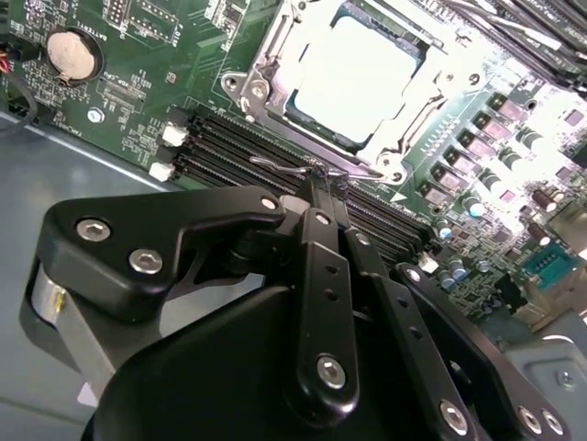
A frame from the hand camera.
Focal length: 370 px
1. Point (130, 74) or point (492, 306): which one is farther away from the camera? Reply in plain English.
Of the pair point (130, 74) and point (492, 306), the one farther out is point (492, 306).
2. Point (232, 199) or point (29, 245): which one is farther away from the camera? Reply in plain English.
Of the pair point (232, 199) and point (29, 245), the one farther out is point (29, 245).
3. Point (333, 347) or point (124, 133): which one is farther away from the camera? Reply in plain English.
Of the pair point (333, 347) and point (124, 133), the one farther out is point (124, 133).
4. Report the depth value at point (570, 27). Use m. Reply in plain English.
The range from the camera to point (570, 27) is 0.147m.
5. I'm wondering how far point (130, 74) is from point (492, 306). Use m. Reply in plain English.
The distance separating point (492, 306) and point (130, 74) is roughly 0.245m.
